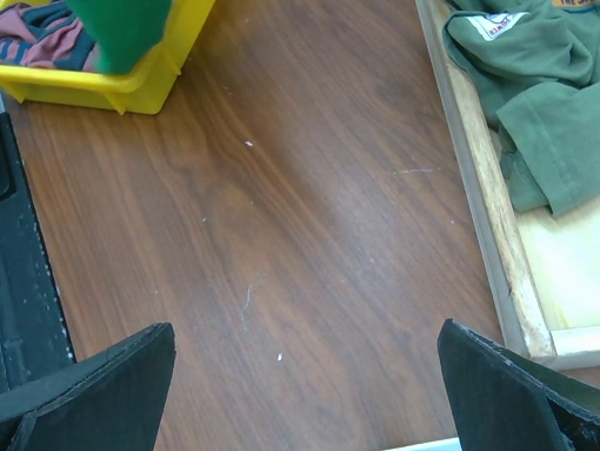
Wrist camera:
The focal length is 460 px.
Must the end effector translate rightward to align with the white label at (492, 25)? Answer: yes
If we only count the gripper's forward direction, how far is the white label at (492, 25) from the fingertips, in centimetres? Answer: 27.4cm
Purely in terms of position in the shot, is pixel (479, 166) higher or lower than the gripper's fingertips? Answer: higher
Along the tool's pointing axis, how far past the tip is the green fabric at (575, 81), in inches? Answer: 9.3in
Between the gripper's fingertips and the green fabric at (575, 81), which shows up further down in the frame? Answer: the gripper's fingertips
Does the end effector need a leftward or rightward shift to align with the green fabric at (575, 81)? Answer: right
